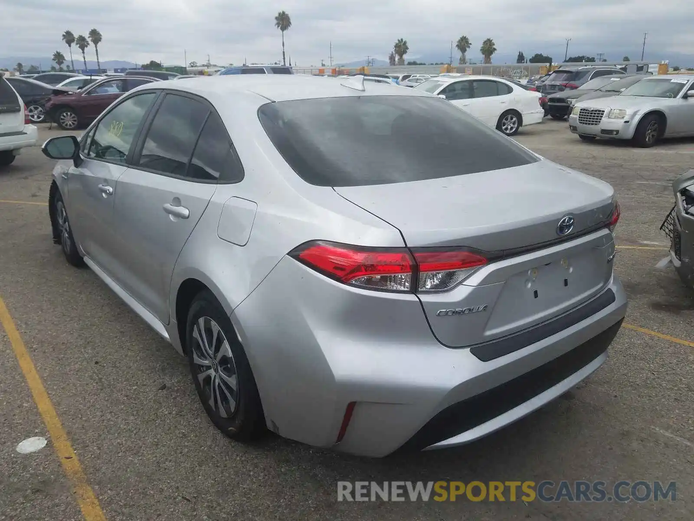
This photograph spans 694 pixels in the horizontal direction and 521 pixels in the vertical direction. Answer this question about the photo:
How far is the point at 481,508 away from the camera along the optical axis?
2438mm

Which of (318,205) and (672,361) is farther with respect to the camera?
(672,361)

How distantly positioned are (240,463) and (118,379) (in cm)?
112

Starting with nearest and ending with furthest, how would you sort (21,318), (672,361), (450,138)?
(450,138)
(672,361)
(21,318)

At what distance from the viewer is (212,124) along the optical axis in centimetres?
290

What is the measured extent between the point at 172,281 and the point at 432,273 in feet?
4.82

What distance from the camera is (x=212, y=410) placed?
286 centimetres

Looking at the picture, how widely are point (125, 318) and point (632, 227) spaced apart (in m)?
5.30

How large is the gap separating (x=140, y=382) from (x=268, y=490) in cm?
124

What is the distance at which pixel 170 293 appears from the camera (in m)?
2.99

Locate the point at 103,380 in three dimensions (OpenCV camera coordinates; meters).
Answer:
(-1.40, 0.69, 3.38)

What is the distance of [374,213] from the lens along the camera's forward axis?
214 cm

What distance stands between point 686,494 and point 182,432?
7.53ft

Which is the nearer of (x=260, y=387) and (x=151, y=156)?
(x=260, y=387)

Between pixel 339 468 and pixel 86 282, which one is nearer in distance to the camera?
pixel 339 468

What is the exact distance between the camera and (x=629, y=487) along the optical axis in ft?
8.31

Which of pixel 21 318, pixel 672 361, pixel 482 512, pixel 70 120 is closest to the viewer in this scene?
pixel 482 512

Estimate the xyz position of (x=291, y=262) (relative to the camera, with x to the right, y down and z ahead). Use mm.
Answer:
(-207, 7, 2178)

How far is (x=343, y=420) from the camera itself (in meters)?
2.15

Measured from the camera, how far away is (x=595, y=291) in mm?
2637

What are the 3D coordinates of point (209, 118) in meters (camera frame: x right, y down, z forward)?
(-0.69, -0.71, 2.93)

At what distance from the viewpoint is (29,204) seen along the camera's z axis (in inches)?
308

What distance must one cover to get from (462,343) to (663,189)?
772 centimetres
